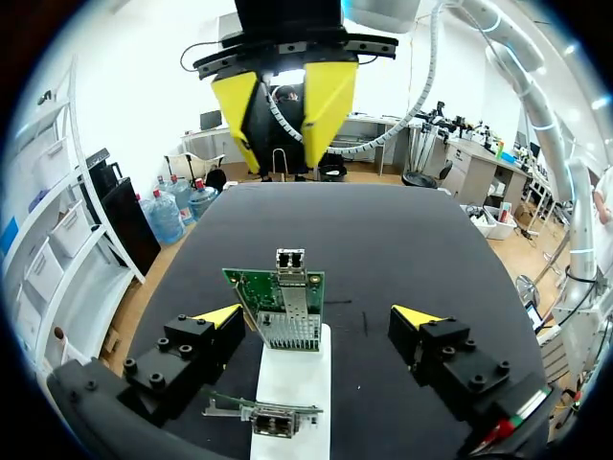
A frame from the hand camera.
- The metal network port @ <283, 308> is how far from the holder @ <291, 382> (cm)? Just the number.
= 11.3
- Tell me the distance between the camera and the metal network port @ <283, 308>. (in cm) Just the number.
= 13.9
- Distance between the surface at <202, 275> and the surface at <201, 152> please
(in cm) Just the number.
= 299.2
